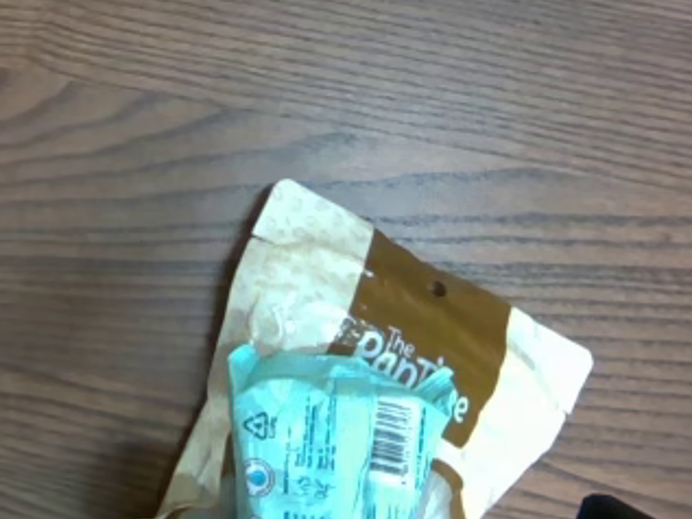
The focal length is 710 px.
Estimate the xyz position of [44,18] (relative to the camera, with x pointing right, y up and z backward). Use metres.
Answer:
(-0.125, 0.101, -0.280)

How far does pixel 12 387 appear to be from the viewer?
27.5 centimetres

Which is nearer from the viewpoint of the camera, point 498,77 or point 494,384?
point 494,384

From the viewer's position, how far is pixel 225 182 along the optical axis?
293 mm

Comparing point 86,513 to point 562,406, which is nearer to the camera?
point 86,513

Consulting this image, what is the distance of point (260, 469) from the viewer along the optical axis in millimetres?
239

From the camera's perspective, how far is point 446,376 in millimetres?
275

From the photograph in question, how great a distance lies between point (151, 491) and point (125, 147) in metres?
0.145

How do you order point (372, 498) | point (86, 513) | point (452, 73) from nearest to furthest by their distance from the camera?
point (372, 498) < point (86, 513) < point (452, 73)

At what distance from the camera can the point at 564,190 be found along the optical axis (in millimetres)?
320

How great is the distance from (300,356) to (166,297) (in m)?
0.067

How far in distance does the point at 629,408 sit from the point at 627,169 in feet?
0.333

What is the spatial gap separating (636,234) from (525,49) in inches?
3.59

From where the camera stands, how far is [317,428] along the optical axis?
24.5 cm

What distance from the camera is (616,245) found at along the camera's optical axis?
0.324m

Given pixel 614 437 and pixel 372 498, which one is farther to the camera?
pixel 614 437

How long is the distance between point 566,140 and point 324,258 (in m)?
0.122

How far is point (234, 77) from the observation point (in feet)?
0.968

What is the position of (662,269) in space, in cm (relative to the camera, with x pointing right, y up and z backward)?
(13.1, -0.5, -32.7)

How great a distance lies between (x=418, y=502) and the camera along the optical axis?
248mm

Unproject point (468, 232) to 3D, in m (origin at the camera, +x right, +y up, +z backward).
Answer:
(0.049, 0.011, -0.312)

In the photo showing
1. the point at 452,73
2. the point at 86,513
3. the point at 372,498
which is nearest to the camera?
the point at 372,498

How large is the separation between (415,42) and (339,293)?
116 millimetres
